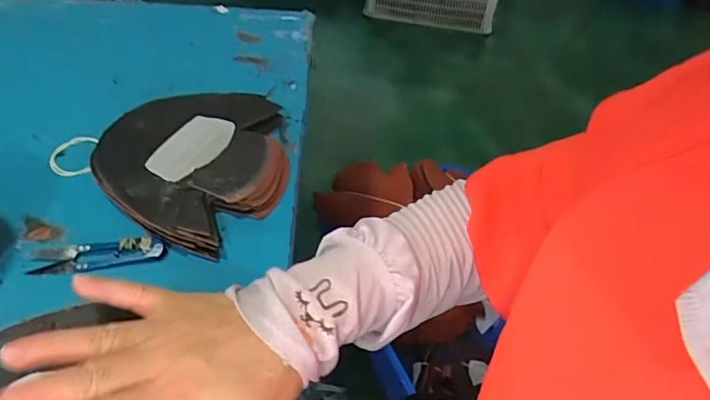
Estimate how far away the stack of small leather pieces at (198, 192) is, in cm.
51.1
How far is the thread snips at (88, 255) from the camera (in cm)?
43.2
